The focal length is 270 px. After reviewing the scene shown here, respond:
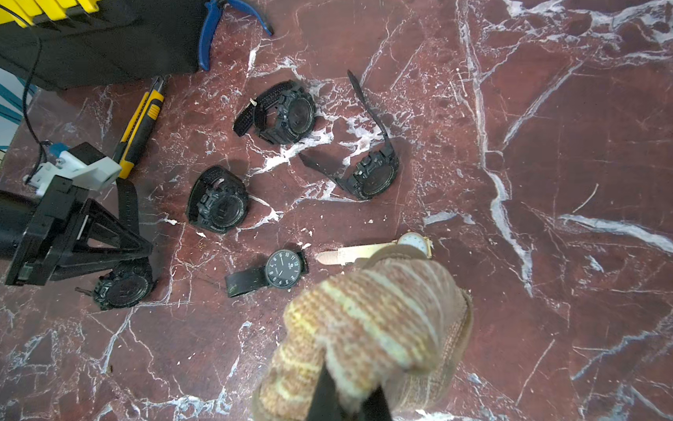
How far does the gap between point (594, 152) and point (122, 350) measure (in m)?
0.558

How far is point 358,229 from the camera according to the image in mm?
291

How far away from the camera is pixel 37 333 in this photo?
382mm

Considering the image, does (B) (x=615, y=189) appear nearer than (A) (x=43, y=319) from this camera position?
Yes

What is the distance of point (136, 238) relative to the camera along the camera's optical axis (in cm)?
32.7

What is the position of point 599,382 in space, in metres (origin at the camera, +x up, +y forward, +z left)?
(-0.129, 0.209, -0.212)

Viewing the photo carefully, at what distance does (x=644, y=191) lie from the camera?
8.94 inches

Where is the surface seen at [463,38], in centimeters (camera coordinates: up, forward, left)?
(19.1, 30.7, -15.2)

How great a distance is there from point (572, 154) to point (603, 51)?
0.113 meters

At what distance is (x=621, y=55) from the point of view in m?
0.256

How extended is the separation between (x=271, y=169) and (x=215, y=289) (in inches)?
5.84

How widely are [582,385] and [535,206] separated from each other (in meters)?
0.141

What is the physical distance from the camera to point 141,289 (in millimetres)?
328

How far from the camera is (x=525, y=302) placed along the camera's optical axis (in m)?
0.234

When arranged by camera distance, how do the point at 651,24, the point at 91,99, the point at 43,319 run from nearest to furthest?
the point at 651,24
the point at 43,319
the point at 91,99

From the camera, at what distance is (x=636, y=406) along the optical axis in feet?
0.656

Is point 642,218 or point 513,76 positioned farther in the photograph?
point 513,76

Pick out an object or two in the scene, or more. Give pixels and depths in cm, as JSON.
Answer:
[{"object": "yellow-black utility knife", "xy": [140, 127], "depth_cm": 39.7}, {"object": "gold watch", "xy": [414, 244], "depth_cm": 26.0}, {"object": "flat black watch", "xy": [278, 271], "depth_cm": 29.3}]
